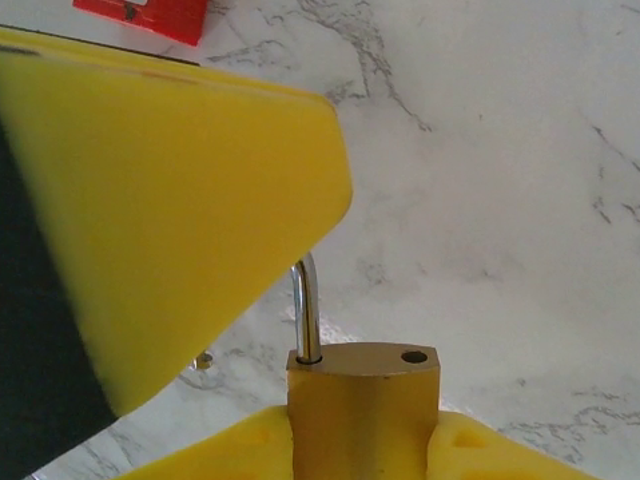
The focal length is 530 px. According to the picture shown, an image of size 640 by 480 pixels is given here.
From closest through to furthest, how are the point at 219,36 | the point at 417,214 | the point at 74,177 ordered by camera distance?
the point at 74,177, the point at 417,214, the point at 219,36

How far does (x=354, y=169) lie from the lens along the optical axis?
155 mm

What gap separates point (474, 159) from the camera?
0.451 feet

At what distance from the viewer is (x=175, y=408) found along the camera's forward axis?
0.195 metres

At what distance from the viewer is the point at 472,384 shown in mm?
143

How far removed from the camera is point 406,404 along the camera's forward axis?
0.266 feet

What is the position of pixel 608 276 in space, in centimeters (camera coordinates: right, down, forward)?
(7.1, 0.9, 12.4)

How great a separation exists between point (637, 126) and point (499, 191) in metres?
0.036

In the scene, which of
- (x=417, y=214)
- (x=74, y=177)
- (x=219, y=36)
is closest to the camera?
(x=74, y=177)

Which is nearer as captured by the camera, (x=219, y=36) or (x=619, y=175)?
(x=619, y=175)

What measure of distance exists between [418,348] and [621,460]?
0.255 feet

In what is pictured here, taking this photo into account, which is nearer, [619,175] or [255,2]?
[619,175]

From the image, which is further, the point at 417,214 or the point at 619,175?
the point at 417,214

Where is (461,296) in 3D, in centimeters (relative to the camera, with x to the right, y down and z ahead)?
(3.9, 1.5, 14.2)

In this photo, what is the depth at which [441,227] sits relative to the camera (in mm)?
143

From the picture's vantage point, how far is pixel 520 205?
133 millimetres

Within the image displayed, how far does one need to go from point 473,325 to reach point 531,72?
0.222 feet

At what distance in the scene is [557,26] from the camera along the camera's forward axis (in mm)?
125

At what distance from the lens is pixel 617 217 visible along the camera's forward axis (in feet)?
0.401

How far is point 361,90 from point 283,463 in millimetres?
109

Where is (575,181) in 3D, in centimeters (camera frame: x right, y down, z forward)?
(6.3, -1.5, 12.6)

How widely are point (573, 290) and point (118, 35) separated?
17.4 centimetres

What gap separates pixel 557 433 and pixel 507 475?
7.6 cm
